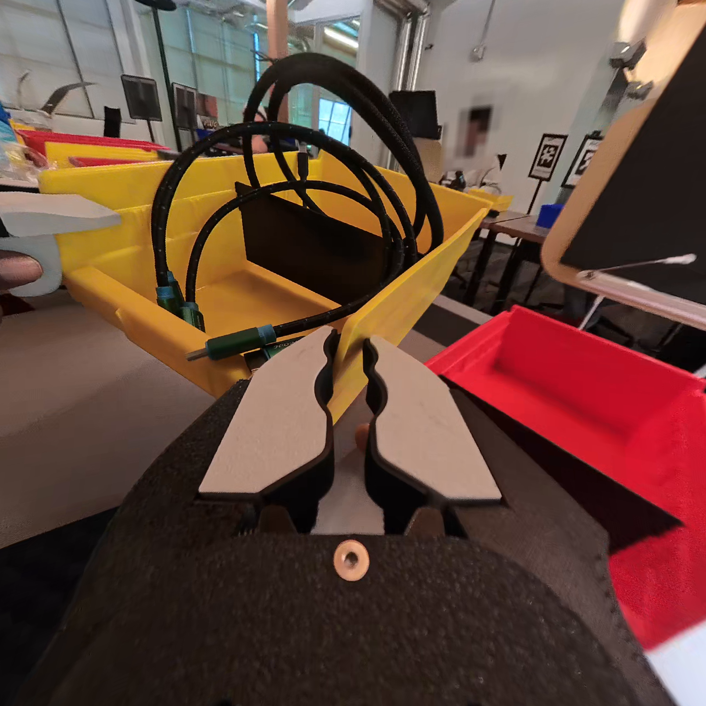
Camera distance of the red plastic bin seen at (573, 385)?
Answer: 0.40 m
Give me the depth of the point at (437, 24).
Answer: 3.90 m
Which is closer to the camera if you compare the point at (642, 24) and the point at (261, 128)?
Answer: The point at (261, 128)
Could you estimate how far the point at (576, 19) is from the camera?
Answer: 3.08 m
Can you estimate how far the point at (270, 258) is from the red plastic bin seen at (573, 385)?
Answer: 0.42 m
How far is the point at (60, 509) located from the point at (168, 36)?
Answer: 6.92 m
how far is it the point at (261, 128) to the point at (642, 24)
Answer: 5.98 m
